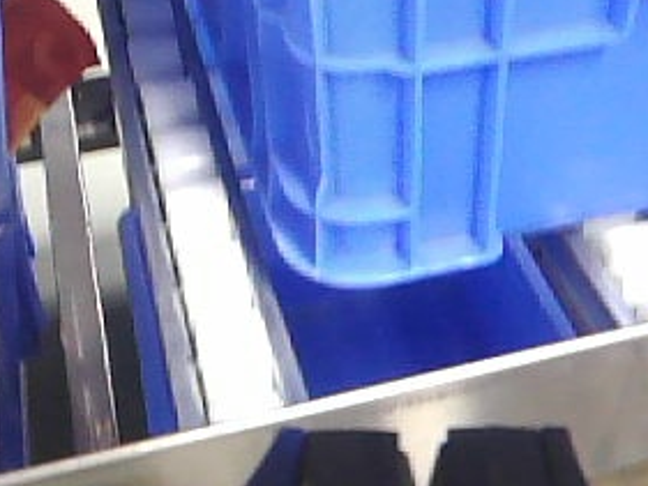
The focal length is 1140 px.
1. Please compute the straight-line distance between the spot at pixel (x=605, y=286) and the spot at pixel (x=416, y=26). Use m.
0.136 metres.
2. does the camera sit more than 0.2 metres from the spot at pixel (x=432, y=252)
Yes.
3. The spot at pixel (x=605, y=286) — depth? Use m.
0.403 metres.
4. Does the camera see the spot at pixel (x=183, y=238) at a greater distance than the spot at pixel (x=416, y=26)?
Yes.
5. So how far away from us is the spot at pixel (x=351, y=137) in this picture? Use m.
0.346 metres.
